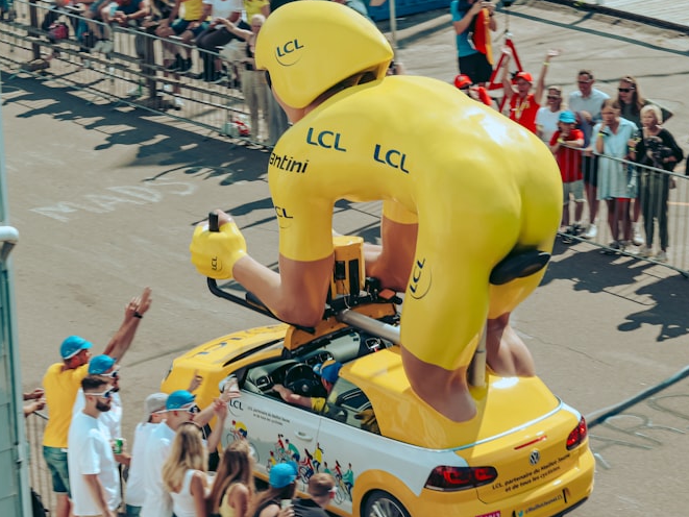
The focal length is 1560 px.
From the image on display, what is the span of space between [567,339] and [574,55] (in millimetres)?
9356

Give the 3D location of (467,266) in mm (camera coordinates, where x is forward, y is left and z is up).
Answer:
(11068, -874, -56)

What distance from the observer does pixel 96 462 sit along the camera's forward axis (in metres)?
10.6

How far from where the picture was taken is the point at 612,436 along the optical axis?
13.5 meters

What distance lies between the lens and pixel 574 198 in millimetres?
17675

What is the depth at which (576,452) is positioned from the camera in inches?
462

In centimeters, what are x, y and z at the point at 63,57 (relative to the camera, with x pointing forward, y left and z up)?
(2563, 464, 331)

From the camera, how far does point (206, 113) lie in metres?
22.6

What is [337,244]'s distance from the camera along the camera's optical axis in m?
12.6

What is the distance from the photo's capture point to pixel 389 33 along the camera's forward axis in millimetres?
25448

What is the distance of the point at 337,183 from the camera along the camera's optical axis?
11.9 metres

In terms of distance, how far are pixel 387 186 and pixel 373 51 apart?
4.09ft

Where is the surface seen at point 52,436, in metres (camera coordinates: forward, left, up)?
(11.34, 2.13, -1.30)

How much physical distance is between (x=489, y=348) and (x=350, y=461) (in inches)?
56.7

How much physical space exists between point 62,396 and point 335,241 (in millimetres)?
2638

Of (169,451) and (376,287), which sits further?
(376,287)

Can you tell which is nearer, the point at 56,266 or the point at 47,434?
the point at 47,434

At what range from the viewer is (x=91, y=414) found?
10610 millimetres

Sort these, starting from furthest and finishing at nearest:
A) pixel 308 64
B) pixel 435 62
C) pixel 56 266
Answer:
1. pixel 435 62
2. pixel 56 266
3. pixel 308 64

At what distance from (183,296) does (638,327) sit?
4.84m

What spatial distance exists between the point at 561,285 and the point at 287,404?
554cm

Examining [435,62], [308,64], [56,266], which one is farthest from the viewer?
[435,62]

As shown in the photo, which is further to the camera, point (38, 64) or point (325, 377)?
point (38, 64)
